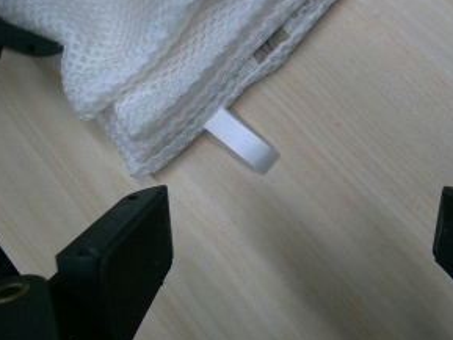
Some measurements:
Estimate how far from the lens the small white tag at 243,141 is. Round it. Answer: Approximately 0.14 metres.
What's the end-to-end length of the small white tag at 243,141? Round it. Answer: Around 0.03 metres, longest side.
